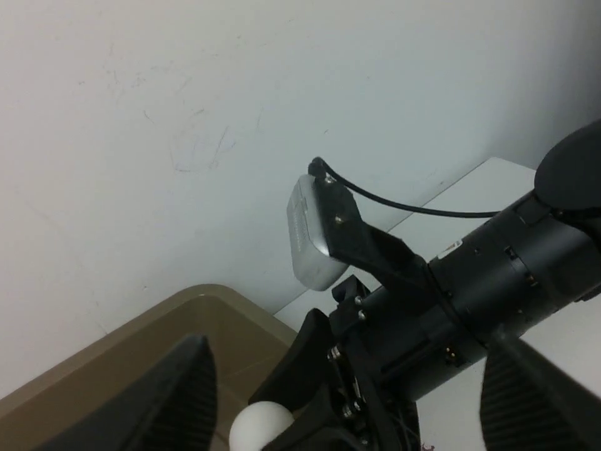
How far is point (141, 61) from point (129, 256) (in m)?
0.143

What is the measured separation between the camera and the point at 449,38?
0.603m

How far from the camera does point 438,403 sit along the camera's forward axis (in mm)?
489

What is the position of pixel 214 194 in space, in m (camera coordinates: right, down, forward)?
(-0.070, -0.025, 0.465)

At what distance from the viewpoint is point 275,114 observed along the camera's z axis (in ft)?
1.562

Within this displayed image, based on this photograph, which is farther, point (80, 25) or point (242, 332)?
point (242, 332)

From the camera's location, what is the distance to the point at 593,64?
3.014ft

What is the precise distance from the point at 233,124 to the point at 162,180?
0.071 m

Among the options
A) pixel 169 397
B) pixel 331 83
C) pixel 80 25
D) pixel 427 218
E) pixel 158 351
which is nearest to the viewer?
pixel 169 397

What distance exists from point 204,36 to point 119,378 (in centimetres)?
25.9

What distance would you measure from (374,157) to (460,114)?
160 mm

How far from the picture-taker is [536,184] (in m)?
0.264

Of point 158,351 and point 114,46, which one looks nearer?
point 114,46

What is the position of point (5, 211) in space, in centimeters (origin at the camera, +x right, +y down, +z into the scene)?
(-17.8, -0.8, 35.7)

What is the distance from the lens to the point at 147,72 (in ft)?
1.257

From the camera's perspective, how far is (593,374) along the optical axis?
1.654ft

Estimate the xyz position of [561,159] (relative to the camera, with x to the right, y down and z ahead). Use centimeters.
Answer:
(12.4, -3.1, 26.2)

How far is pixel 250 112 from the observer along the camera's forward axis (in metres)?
0.456

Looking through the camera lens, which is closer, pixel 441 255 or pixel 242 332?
pixel 441 255

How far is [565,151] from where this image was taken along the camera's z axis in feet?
0.863

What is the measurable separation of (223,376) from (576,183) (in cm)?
37.1

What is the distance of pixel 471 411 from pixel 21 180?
389mm

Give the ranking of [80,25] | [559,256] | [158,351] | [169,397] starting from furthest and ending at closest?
[158,351], [80,25], [559,256], [169,397]
